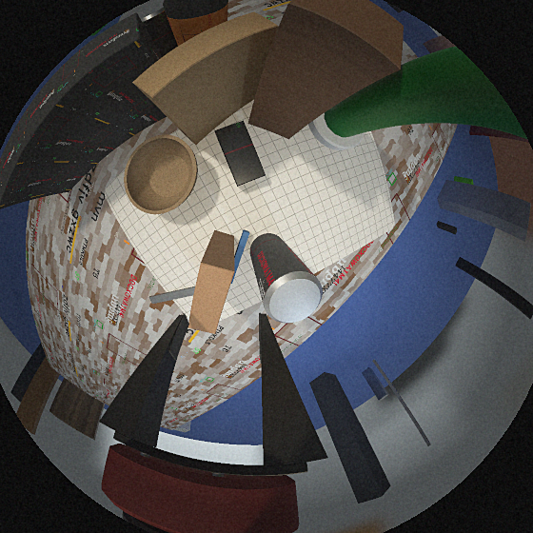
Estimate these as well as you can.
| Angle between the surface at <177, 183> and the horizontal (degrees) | 0 degrees |
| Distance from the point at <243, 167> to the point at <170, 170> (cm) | 10 cm |
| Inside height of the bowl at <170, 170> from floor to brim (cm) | 4 cm |
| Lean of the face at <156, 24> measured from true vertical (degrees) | 0 degrees |
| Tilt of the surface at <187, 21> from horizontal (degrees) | 90 degrees |
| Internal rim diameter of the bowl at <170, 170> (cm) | 9 cm |
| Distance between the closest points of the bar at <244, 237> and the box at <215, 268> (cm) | 1 cm |
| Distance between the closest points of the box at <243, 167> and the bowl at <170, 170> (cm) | 3 cm |
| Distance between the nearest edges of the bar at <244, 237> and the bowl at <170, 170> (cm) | 9 cm |
